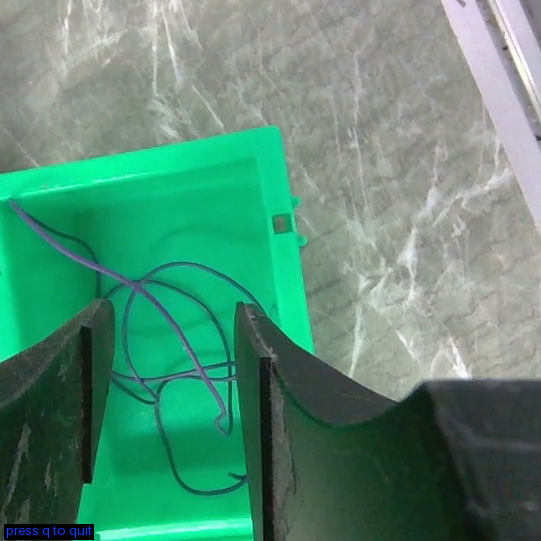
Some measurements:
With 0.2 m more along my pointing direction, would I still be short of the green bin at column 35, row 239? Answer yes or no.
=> no
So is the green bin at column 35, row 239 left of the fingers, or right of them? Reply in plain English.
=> I'd say left.
